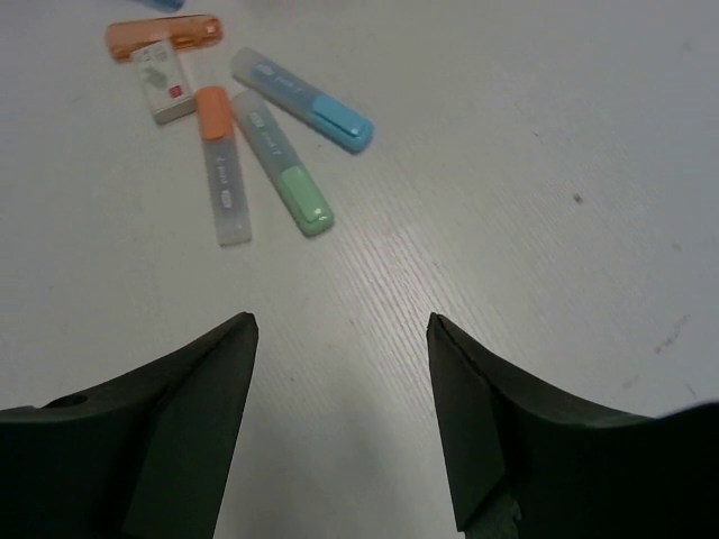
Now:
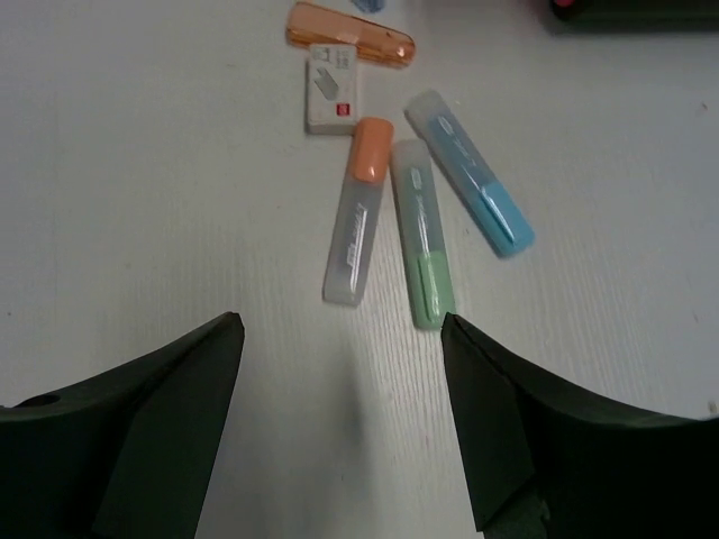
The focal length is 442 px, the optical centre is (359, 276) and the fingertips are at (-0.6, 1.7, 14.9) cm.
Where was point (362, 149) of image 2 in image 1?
[204, 115]
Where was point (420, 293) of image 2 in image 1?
[295, 205]
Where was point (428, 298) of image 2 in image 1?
[303, 207]
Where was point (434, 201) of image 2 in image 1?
[279, 131]
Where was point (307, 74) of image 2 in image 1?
[139, 79]
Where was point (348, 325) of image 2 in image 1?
[252, 258]
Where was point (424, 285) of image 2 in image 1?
[295, 198]
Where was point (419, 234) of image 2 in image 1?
[276, 161]
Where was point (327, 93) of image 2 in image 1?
[159, 85]
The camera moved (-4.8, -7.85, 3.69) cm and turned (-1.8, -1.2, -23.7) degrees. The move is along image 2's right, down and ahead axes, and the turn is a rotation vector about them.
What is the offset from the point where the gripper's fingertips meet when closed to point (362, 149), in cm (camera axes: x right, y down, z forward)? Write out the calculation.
Same point in image 1: (204, 115)
Lens distortion: small
Corrected for the turn = (204, 115) rotated by (1.8, 1.2, 23.7) degrees = (293, 53)
Parallax in y = 53 - 149 = -96 px
Pixels from centre = 53 - 276 = -223 px
Depth = (focal length × move down - pixels from centre × move ahead) / parallax = (442 × (-7.85) - (-223) × 3.69) / (-96) = (-3469.7 - (-822.87)) / (-96) = -2646.83 / (-96) = 27.6 cm
Right of the camera = (x - centre x) × depth / focal length = (362 - 359) × 27.6 / 442 = 0.2 cm
Down from the camera = (y - centre y) × depth / focal length = (149 - 276) × 27.6 / 442 = -7.9 cm
From the fingertips = (right, down, depth) - fingertips = (0.2, -7.9, 27.6) - (-0.6, 1.7, 14.9) = (0.8, -9.6, 12.7) cm
If I closed now, would that point be between the fingertips? no
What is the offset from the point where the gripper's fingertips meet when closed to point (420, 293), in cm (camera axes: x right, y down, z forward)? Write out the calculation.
Same point in image 1: (295, 205)
Lens distortion: small
Corrected for the turn = (295, 205) rotated by (1.8, 1.2, 23.7) degrees = (341, 173)
Parallax in y = 173 - 293 = -120 px
Pixels from centre = 173 - 276 = -103 px
Depth = (focal length × move down - pixels from centre × move ahead) / parallax = (442 × (-7.85) - (-103) × 3.69) / (-120) = (-3469.7 - (-380.07)) / (-120) = -3089.63 / (-120) = 25.7 cm
Right of the camera = (x - centre x) × depth / focal length = (420 - 359) × 25.7 / 442 = 3.5 cm
Down from the camera = (y - centre y) × depth / focal length = (293 - 276) × 25.7 / 442 = 1.0 cm
From the fingertips = (right, down, depth) - fingertips = (3.5, 1.0, 25.7) - (-0.6, 1.7, 14.9) = (4.1, -0.7, 10.8) cm
If I closed now, would that point be between the fingertips? no
